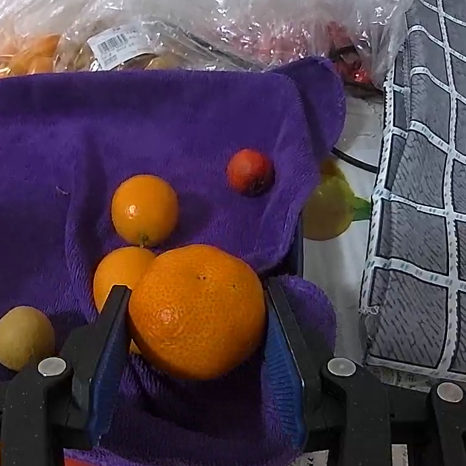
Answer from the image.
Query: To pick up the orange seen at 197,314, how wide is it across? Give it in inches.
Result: It measures about 1.5 in.
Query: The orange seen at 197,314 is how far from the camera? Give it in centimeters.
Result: That's 9.5 cm.
